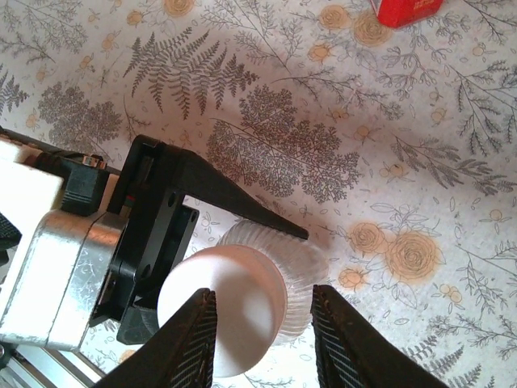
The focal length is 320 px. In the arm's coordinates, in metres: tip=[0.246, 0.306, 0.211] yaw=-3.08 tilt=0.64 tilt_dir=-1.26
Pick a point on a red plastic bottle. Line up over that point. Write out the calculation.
Red plastic bottle: pixel (396, 14)
Where the gripper would land: (266, 302)
Offset right in the image: about 0.090 m
Offset up in the image: about 0.216 m
Image right, in the arm's axes = (cos(yaw), sin(yaw)) = (cos(-3.08), sin(-3.08)) = (-0.998, -0.062)
Image up, in the arm's axes = (-sin(yaw), cos(yaw)) = (0.062, -0.998)
Move = offset right * image right + offset up * image up = 0.090 * (-0.998, -0.062) + 0.216 * (0.062, -0.998) = (-0.076, -0.221) m
New position = tip + move = (0.246, 0.306) + (-0.076, -0.221) = (0.170, 0.085) m
Distance to move = sqrt((-0.076)^2 + (-0.221)^2) = 0.234 m
Lined up already (within 0.02 m)? 0.234 >= 0.02, so no
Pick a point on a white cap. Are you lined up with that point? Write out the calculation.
White cap: pixel (246, 282)
Where the gripper would land: (266, 302)
Offset right in the image: about -0.005 m
Offset up in the image: about 0.006 m
Image right, in the arm's axes = (cos(yaw), sin(yaw)) = (cos(-3.08), sin(-3.08)) = (-0.998, -0.062)
Image up, in the arm's axes = (-sin(yaw), cos(yaw)) = (0.062, -0.998)
Move = offset right * image right + offset up * image up = -0.005 * (-0.998, -0.062) + 0.006 * (0.062, -0.998) = (0.005, -0.006) m
New position = tip + move = (0.246, 0.306) + (0.005, -0.006) = (0.251, 0.300) m
Distance to move = sqrt(0.005^2 + (-0.006)^2) = 0.008 m
Lined up (within 0.02 m)? 0.008 < 0.02, so yes
